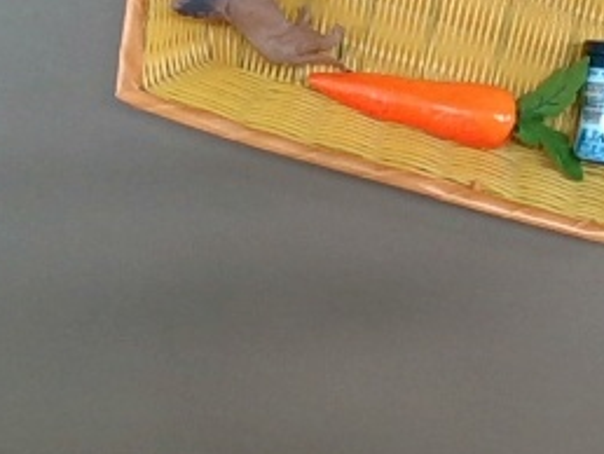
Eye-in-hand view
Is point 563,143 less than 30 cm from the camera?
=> no
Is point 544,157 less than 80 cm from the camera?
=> yes
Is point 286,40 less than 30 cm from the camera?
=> no
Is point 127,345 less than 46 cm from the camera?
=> no
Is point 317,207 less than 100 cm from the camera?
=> yes
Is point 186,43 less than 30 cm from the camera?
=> no
